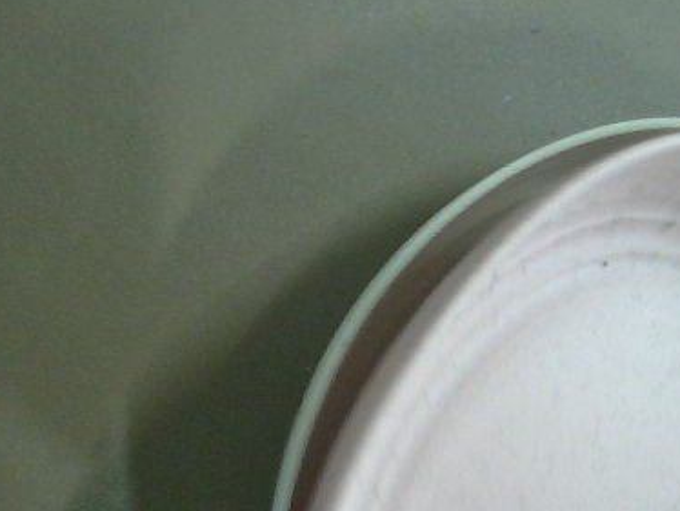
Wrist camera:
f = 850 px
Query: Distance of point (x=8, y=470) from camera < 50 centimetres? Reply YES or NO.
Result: YES
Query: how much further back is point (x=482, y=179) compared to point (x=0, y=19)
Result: 5.1 centimetres
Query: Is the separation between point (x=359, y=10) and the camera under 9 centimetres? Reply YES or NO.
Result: NO
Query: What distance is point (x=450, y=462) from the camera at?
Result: 21.6 centimetres
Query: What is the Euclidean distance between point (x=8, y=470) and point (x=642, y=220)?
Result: 16.8 centimetres
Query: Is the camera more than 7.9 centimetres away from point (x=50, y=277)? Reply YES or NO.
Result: YES
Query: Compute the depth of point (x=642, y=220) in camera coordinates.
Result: 22.5 centimetres
